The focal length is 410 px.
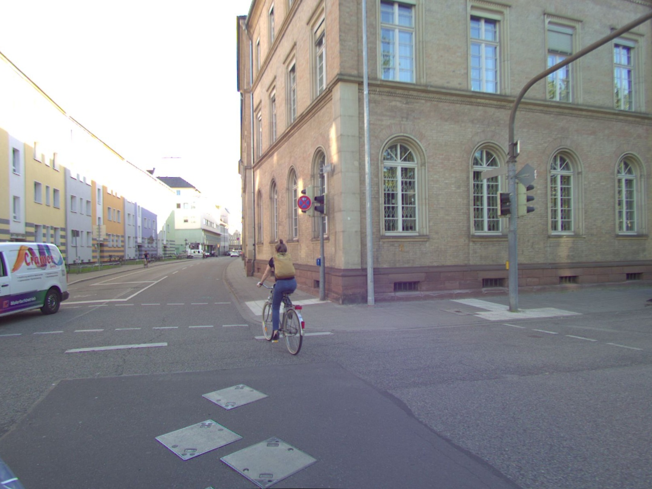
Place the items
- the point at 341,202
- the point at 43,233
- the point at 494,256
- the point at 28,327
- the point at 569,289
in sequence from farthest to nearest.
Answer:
the point at 43,233, the point at 569,289, the point at 494,256, the point at 341,202, the point at 28,327

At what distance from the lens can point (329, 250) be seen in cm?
1199

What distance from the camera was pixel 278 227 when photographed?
57.4 feet

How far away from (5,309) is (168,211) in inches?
2611

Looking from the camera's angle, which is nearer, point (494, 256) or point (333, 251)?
point (333, 251)

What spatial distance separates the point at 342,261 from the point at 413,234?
7.55ft

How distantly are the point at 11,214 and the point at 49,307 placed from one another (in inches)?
668

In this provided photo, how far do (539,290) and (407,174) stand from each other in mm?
5408

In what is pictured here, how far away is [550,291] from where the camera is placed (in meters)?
13.3

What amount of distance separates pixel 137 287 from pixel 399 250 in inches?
479

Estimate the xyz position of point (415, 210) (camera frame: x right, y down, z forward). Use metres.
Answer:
(2.64, -0.98, 12.31)

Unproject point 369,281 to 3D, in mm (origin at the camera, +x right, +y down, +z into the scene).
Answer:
(1171, 960, 11065)

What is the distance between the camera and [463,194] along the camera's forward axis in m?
12.3

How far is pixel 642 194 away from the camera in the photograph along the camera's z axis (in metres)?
15.2

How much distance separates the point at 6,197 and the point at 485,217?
24.7 m

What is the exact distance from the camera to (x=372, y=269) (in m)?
10.4

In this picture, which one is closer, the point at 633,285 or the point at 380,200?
the point at 380,200

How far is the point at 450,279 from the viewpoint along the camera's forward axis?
12052mm

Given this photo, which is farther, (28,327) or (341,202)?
(341,202)

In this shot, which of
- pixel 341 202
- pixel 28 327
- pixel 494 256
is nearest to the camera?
pixel 28 327

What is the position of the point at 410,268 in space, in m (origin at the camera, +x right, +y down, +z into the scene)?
(2.37, 0.66, 11.60)

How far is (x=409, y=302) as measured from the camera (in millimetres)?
11089

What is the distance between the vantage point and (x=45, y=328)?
25.1 ft
